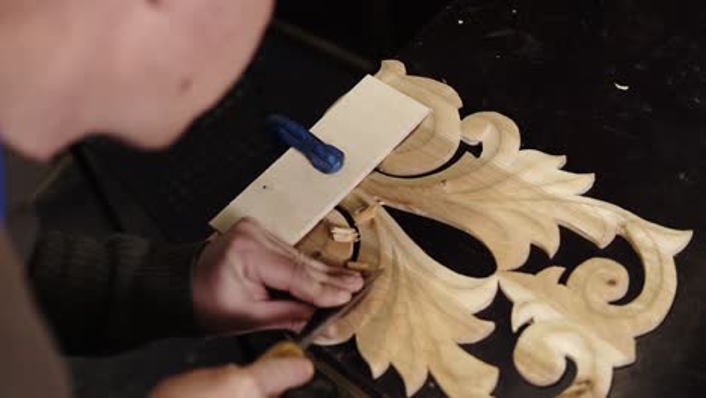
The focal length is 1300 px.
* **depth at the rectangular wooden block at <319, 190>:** 1.2m
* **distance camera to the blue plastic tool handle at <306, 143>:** 1.2m
